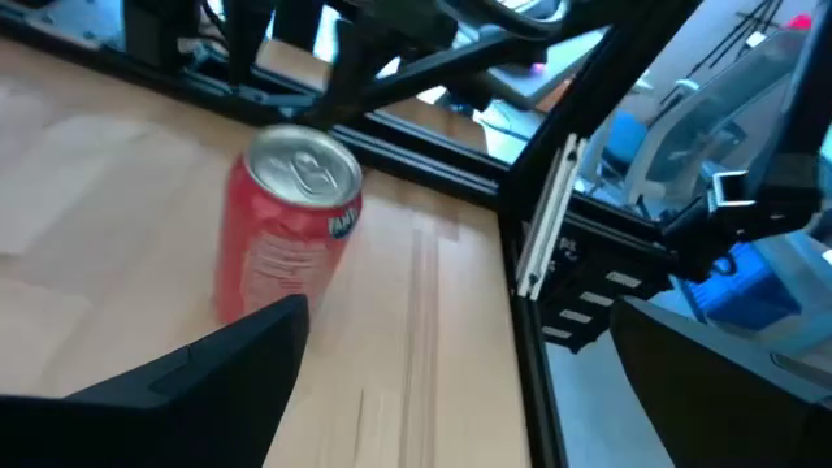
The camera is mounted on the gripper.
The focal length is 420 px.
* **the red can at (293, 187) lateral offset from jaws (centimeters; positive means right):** -7
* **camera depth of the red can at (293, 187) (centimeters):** 18
